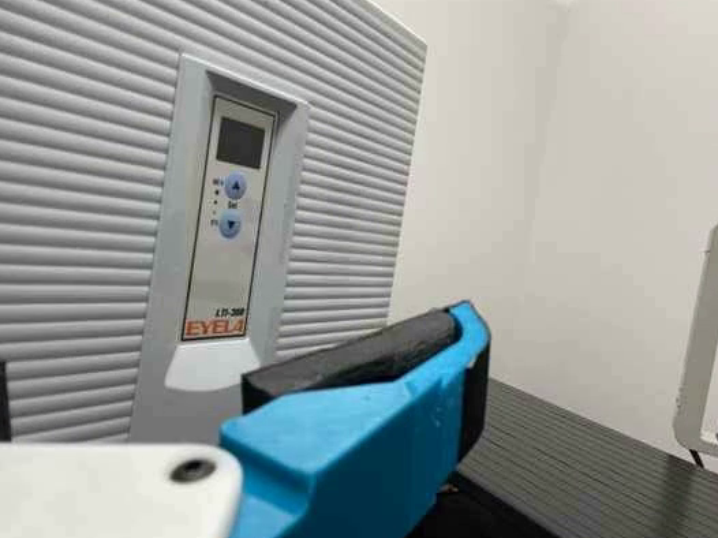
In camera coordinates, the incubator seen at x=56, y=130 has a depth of 0.226 meters.
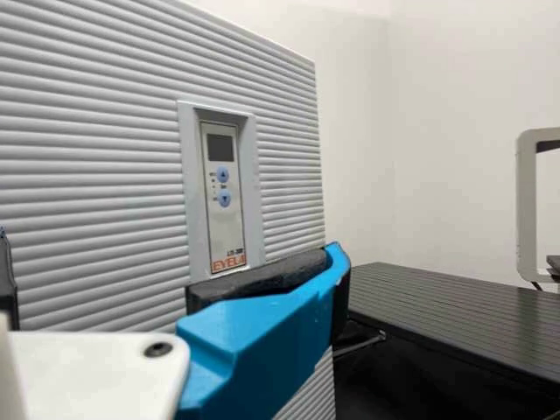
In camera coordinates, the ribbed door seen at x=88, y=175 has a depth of 0.222 meters.
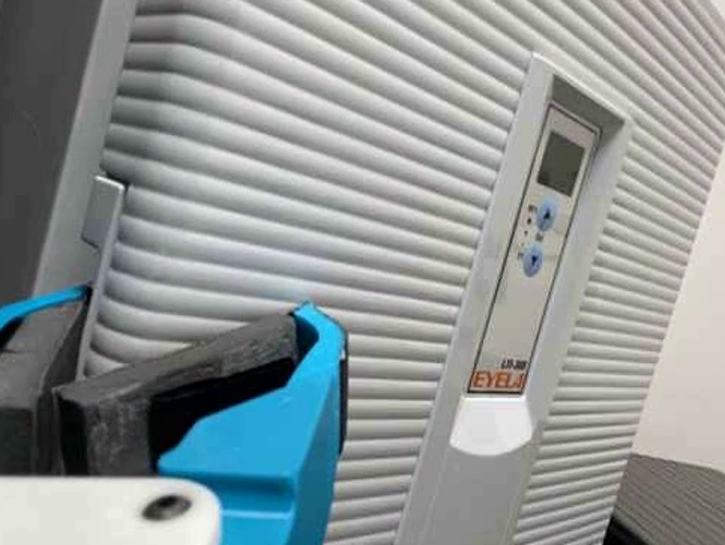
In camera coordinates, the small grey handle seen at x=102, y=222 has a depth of 0.189 meters.
